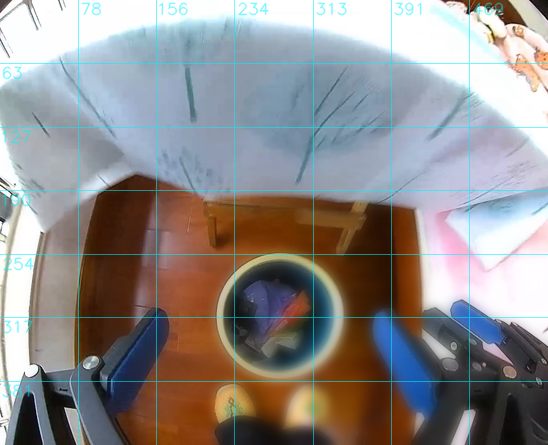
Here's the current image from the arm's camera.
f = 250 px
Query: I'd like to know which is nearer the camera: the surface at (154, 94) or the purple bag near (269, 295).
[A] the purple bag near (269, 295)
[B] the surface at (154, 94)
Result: B
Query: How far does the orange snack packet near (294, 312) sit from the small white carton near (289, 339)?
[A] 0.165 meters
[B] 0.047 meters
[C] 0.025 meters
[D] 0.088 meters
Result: D
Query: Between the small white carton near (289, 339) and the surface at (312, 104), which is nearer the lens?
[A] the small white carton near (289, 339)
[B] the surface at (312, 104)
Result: B
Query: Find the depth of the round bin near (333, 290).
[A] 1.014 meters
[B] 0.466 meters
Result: B
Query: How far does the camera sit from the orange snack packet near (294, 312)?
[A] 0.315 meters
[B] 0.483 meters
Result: B
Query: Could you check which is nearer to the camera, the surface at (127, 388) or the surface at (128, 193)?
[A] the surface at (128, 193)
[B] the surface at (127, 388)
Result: B
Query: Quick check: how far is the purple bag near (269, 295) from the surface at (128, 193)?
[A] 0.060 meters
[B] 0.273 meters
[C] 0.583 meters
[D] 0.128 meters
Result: C
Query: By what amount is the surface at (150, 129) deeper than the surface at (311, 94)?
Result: 0.027 meters
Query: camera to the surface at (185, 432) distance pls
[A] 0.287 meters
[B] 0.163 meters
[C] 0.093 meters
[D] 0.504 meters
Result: D
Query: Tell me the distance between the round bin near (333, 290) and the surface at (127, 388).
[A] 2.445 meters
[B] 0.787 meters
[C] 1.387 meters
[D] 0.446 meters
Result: D
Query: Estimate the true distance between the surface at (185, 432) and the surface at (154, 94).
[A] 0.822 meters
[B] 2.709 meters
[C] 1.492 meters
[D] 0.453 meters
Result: A
